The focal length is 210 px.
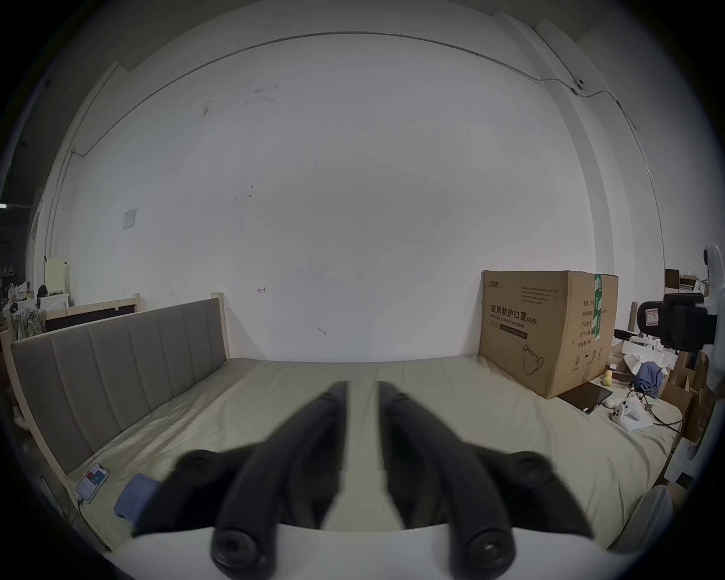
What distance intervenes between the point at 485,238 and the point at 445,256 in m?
0.298

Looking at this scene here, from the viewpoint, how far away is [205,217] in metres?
1.043

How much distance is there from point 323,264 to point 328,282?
9.7 cm

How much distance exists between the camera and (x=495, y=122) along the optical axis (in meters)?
1.039

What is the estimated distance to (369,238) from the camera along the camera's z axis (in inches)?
43.20

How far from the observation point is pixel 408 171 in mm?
1072

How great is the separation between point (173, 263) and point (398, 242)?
143.6 centimetres

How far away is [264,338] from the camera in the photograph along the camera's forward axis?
3.645 ft

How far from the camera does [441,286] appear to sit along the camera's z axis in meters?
1.130

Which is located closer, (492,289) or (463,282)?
(492,289)

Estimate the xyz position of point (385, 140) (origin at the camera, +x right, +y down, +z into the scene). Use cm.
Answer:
(13.4, -87.8, 105.3)

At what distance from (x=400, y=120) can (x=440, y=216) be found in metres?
0.674

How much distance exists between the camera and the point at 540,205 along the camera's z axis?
1.094 meters

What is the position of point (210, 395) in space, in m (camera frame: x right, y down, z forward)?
(-0.605, 0.416, 0.651)

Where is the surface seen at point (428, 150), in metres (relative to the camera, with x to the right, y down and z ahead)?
(0.389, -0.832, 1.063)

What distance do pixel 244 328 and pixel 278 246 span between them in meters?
0.510

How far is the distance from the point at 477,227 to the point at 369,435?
1175 millimetres

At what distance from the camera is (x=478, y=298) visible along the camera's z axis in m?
1.143

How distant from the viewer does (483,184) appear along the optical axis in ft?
3.556
